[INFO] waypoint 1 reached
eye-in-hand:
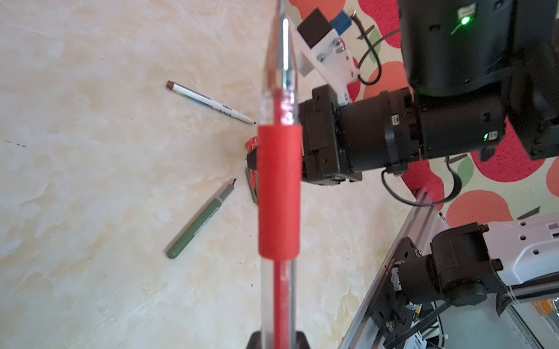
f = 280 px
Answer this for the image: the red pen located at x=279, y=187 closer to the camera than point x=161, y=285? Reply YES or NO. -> YES
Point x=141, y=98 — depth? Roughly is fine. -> 0.34 meters
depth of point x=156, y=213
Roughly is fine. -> 0.28 meters
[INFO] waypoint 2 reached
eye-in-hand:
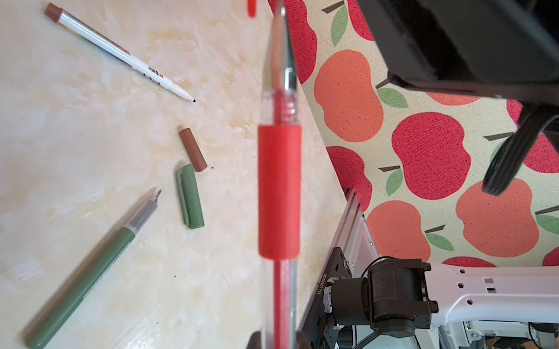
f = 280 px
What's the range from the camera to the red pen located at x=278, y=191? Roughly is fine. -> 0.06 meters
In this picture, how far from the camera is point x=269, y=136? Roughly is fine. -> 0.06 meters
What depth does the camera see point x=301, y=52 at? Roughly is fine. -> 0.62 meters
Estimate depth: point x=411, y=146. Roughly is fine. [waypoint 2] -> 0.61 meters
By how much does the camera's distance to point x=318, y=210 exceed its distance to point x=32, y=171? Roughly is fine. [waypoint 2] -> 0.33 meters
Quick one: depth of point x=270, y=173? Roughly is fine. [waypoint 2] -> 0.06 meters
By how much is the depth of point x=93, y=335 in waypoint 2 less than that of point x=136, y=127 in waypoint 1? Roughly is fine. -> 0.14 meters
